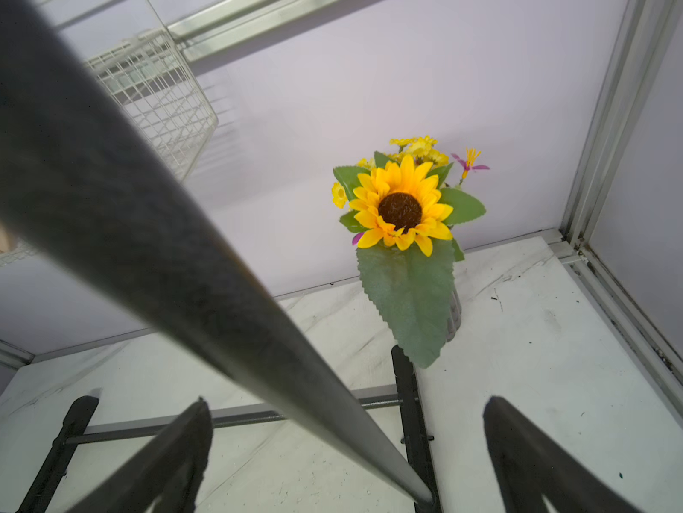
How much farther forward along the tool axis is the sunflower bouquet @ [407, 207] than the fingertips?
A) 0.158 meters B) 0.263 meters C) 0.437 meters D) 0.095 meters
A
